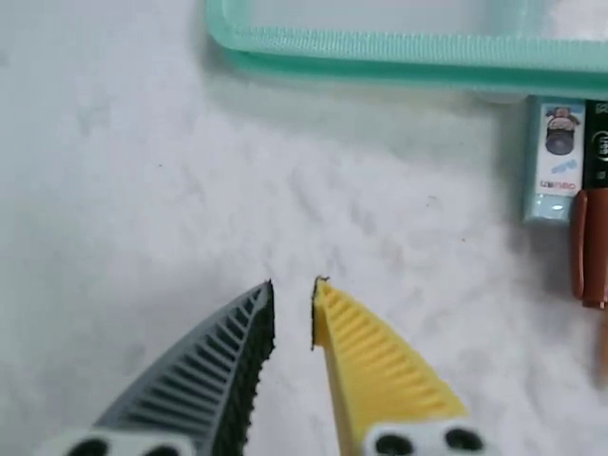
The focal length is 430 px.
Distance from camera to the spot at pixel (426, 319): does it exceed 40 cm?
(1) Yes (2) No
2
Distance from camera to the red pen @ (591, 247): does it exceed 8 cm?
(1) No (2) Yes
2
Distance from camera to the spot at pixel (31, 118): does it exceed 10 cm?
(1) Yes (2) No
1
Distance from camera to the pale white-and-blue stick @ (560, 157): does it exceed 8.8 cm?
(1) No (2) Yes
2
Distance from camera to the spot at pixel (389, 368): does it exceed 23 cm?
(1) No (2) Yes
1
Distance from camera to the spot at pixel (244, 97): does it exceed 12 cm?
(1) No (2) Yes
2
